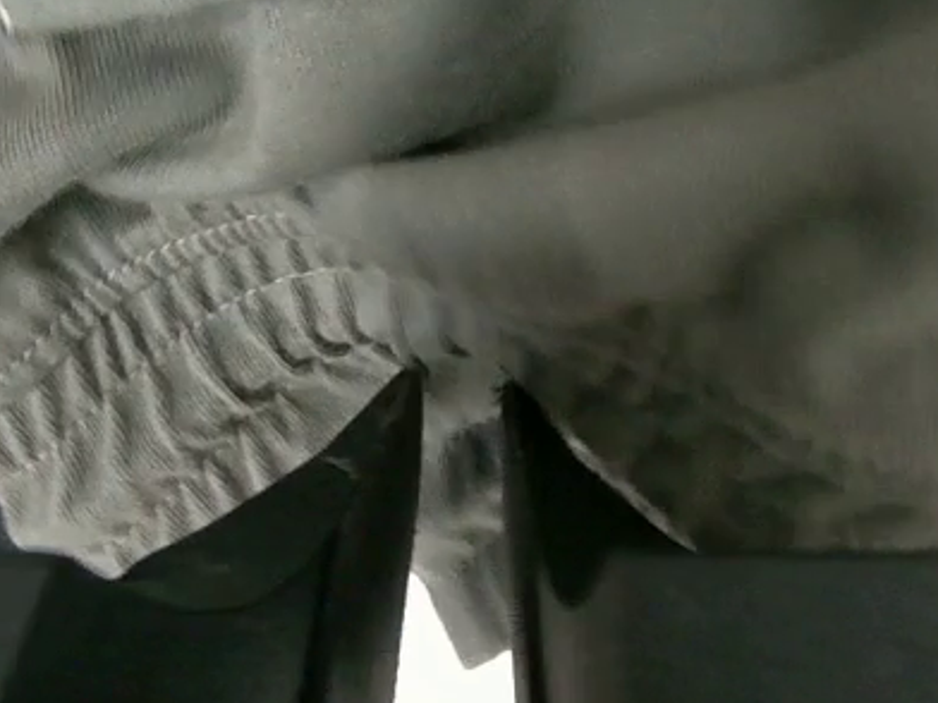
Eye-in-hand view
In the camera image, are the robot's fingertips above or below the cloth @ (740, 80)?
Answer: below
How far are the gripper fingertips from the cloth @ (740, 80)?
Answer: 69 mm
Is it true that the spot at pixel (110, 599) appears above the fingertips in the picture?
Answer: no
